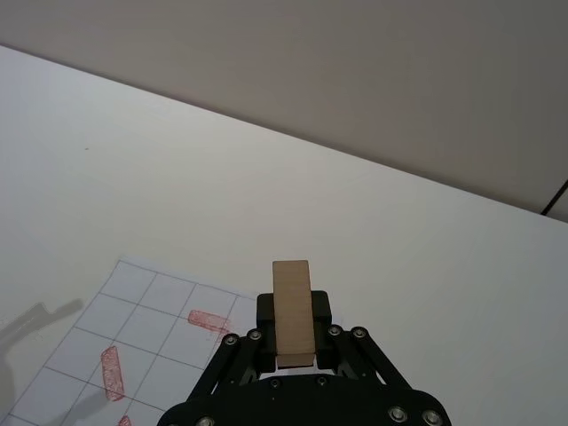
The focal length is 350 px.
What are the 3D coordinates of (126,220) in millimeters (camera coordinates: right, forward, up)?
(-158, 356, -7)

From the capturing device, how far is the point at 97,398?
24.6cm

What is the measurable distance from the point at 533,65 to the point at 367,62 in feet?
0.444

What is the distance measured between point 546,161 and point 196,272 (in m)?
0.337

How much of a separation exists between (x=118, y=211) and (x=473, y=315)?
1.146 ft

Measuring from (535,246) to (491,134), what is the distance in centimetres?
11.6

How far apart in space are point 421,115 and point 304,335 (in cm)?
27.7

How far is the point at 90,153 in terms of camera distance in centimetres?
42.5

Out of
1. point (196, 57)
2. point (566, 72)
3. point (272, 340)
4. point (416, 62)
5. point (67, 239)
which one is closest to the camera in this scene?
point (272, 340)

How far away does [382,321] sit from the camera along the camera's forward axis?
11.33 inches

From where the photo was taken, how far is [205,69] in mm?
445

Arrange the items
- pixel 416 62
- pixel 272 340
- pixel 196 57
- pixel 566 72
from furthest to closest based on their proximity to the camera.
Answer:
pixel 196 57, pixel 416 62, pixel 566 72, pixel 272 340

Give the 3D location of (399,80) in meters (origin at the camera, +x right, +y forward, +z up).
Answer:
(0.114, 0.334, 0.128)

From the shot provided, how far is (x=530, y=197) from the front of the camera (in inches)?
13.82

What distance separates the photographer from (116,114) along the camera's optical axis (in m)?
0.479

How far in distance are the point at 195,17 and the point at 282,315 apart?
0.374 m

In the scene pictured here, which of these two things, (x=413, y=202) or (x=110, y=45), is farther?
(x=110, y=45)

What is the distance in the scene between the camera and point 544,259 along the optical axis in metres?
0.323

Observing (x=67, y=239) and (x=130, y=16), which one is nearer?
(x=67, y=239)

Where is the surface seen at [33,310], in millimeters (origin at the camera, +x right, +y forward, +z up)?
(-209, 292, -82)

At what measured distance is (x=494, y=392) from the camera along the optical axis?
0.829ft

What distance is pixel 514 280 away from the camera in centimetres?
31.0
